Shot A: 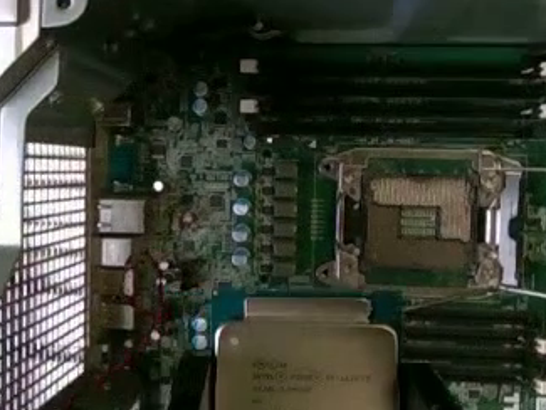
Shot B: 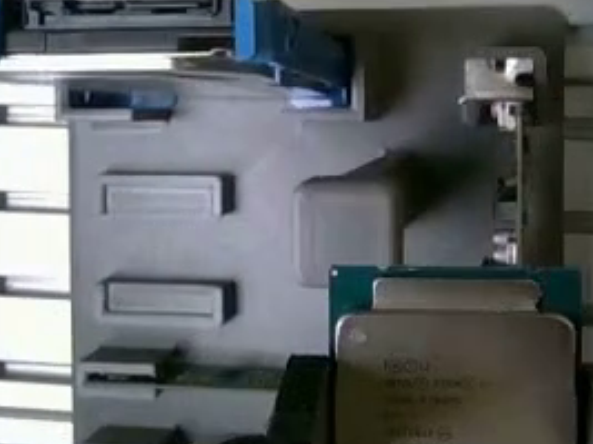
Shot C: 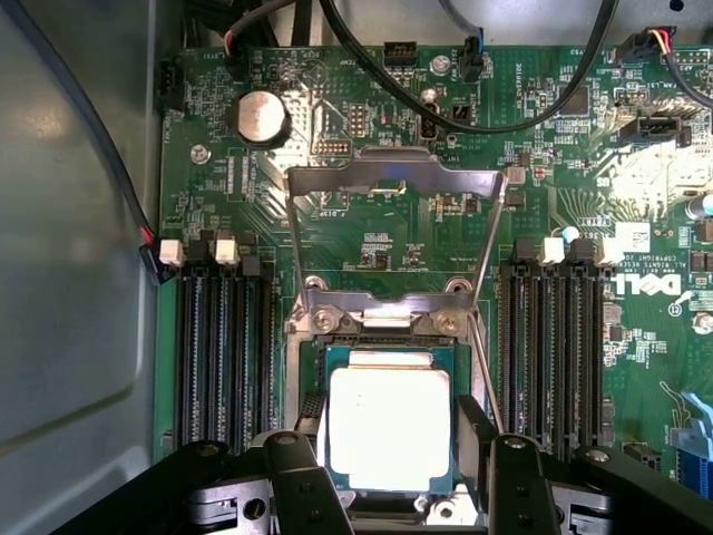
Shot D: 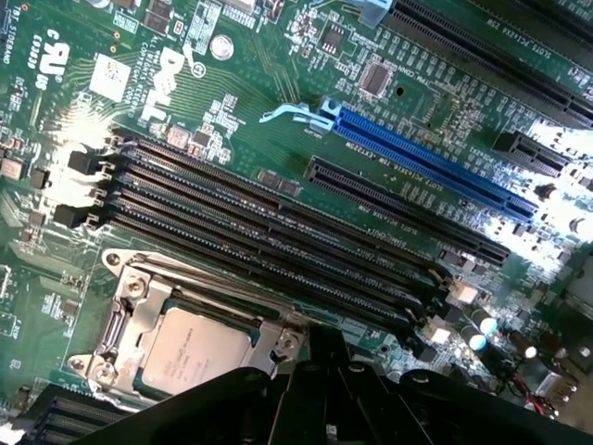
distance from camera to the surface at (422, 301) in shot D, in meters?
Roughly 0.158 meters.
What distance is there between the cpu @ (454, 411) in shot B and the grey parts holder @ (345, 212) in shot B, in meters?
Just about 0.099 meters.
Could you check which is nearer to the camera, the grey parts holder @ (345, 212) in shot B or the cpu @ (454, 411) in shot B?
I'd say the cpu.
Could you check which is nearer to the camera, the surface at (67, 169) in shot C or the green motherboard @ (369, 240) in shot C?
The closer one is the surface at (67, 169) in shot C.
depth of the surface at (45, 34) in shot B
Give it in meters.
The surface at (45, 34) in shot B sits about 0.237 meters away.
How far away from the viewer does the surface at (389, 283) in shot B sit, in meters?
Around 0.148 meters.
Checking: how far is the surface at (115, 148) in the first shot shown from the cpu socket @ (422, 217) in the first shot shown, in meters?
It's about 0.165 meters.
